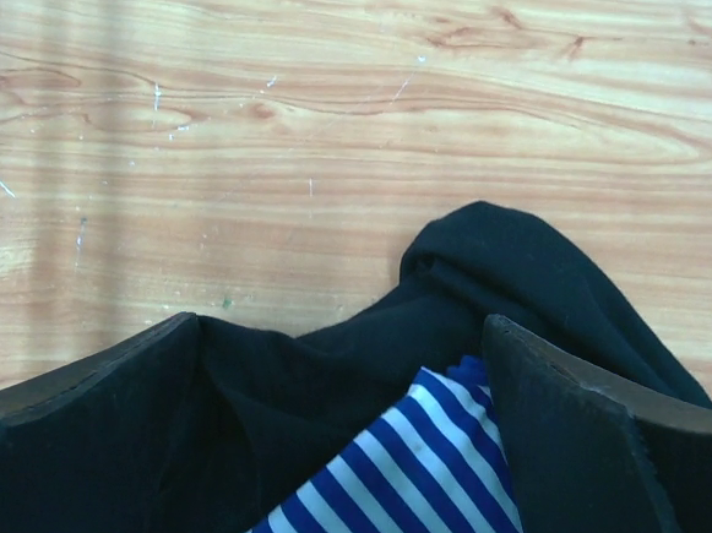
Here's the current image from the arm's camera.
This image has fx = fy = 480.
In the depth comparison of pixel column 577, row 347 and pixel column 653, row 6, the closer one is pixel column 577, row 347.
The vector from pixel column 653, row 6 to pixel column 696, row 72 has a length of 4.7 centimeters.
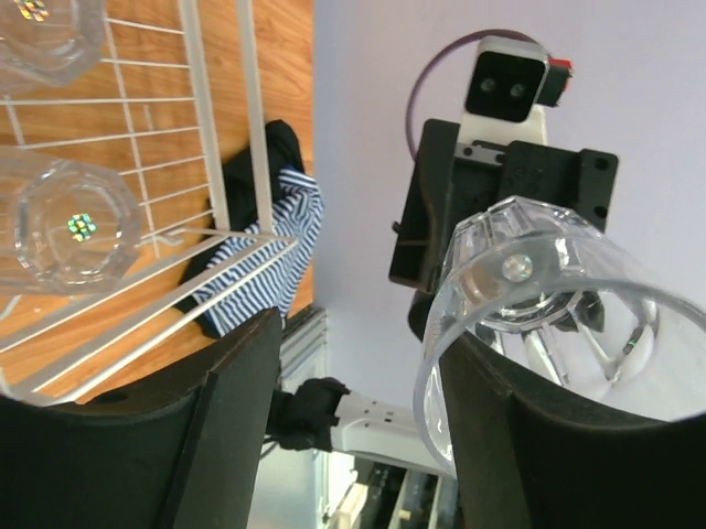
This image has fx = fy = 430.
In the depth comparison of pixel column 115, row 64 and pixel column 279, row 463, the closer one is pixel column 115, row 64.
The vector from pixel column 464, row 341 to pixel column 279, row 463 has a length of 72.4 centimeters.
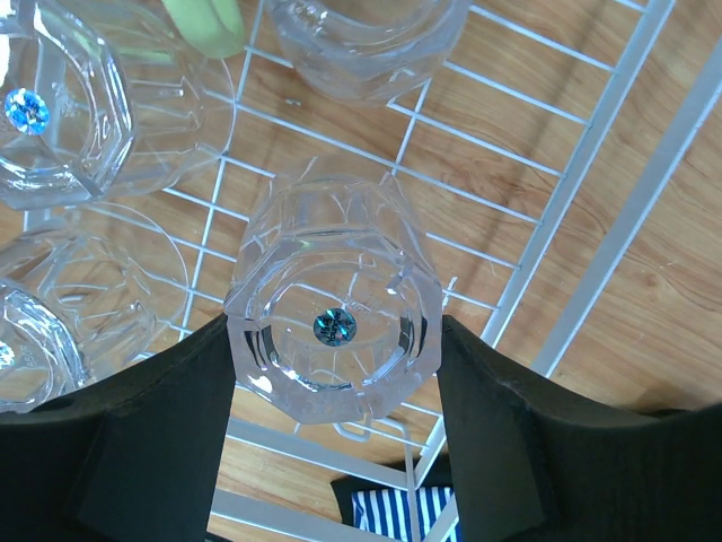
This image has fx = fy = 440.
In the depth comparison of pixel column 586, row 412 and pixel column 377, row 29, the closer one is pixel column 586, row 412.
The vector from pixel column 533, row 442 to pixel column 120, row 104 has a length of 14.2 centimeters.
